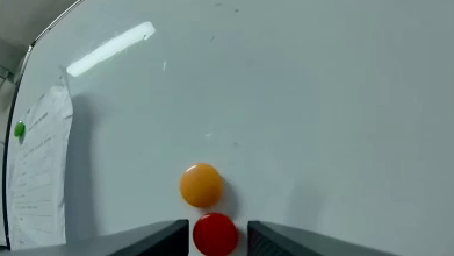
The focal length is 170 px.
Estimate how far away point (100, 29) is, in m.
0.20
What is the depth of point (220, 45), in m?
0.14
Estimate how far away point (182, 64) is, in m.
0.15
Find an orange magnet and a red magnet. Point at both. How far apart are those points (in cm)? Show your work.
Orange magnet: at (200, 184), depth ≈ 10.8 cm
Red magnet: at (215, 235), depth ≈ 10.2 cm
Offset in the image plane ≈ 3.3 cm
Depth offset = 10.8 - 10.2 = 0.6 cm
Straight-line distance = sqrt(offset in the image plane^2 + depth offset^2) = sqrt(3.3^2 + 0.6^2) = 3.4 cm
